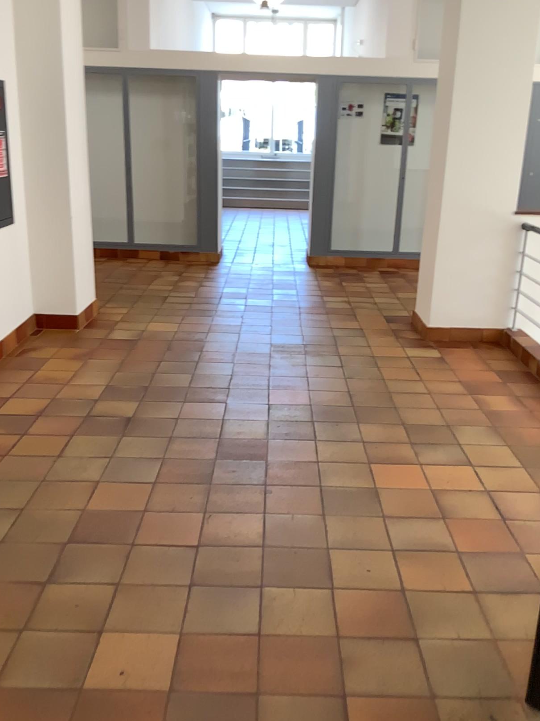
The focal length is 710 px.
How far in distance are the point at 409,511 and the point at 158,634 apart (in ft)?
4.14

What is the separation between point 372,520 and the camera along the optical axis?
301cm

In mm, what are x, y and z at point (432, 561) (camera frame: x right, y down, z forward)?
(626, 770, 2737)

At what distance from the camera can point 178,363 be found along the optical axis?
16.1ft

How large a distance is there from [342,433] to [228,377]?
110cm

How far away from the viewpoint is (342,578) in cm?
263

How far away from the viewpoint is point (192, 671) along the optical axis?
2164 mm

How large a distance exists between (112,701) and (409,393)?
2844 mm

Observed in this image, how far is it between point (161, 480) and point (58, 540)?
61 cm

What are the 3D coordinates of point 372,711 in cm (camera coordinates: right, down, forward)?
(29, 99, 203)

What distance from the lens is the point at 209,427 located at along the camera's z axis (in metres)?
3.91

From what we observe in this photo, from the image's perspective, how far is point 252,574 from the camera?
104 inches

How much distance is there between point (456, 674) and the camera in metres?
2.17

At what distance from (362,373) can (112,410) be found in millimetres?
1696

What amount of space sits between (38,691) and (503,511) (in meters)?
1.99

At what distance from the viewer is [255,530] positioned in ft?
9.59

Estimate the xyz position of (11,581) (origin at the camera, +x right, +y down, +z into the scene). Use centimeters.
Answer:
(-92, 79, 258)

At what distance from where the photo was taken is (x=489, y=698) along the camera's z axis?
6.82ft
